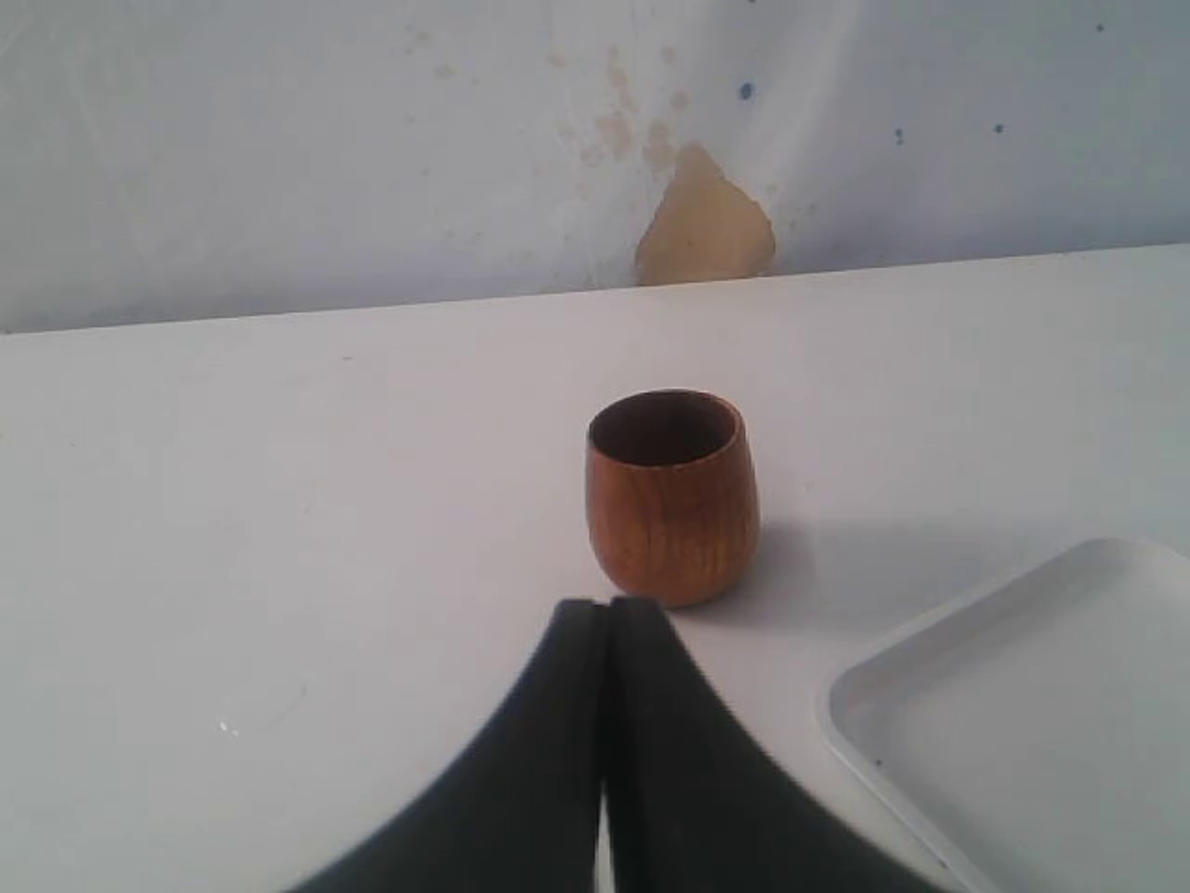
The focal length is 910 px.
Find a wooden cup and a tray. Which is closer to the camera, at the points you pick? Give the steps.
Wooden cup: pixel (674, 493), depth ≈ 35.9 cm
Tray: pixel (1042, 719), depth ≈ 32.2 cm
Depths: 32.2 < 35.9
Closer to the camera: tray
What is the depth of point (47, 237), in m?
0.770
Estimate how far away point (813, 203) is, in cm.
69.1
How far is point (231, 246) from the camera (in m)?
0.758
